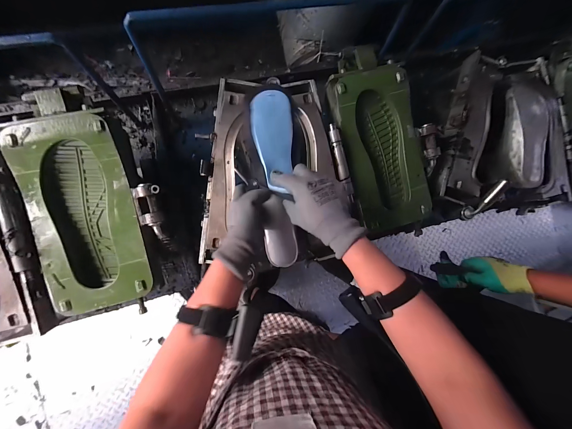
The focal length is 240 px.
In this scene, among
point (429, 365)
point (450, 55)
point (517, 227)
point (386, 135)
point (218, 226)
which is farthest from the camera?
point (517, 227)

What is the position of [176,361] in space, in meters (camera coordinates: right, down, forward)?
(-0.131, 0.177, 0.291)

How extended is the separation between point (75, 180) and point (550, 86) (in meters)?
1.129

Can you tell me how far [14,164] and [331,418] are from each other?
60.0 cm

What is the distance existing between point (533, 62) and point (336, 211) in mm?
747

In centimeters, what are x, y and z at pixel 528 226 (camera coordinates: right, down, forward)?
(183.4, 8.8, 182.9)

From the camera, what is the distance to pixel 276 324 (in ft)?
2.110

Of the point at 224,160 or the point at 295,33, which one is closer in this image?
the point at 224,160

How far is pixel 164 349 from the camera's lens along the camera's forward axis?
0.302 meters

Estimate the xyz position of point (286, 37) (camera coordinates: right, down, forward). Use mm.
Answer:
(1, -731, 1004)

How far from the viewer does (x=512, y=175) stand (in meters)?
0.624

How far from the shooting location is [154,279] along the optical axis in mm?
454

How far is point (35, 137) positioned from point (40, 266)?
0.219m

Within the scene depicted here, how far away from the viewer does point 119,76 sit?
1.220m

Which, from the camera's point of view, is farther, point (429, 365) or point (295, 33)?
point (295, 33)

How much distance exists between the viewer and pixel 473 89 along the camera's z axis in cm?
59.9

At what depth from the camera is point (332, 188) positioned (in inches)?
15.14

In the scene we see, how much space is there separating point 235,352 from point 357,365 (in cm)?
58.1

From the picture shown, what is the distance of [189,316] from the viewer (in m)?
0.322

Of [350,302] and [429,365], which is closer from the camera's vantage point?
[429,365]

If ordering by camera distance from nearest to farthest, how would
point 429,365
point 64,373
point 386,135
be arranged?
point 429,365
point 386,135
point 64,373

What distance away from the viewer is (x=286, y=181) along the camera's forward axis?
39.0 centimetres

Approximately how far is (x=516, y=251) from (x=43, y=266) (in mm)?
2483
